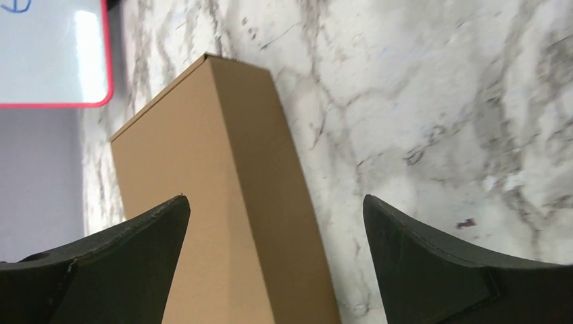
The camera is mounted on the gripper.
Prompt: what depth is the box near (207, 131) at
Response: 7.9 inches.

Prompt: Determine how far the end effector tips are from the whiteboard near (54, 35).
Response: 16.2 inches.

Prompt: For the box, what's the left/right correction for the gripper?
Response: 1.9 inches to the left.

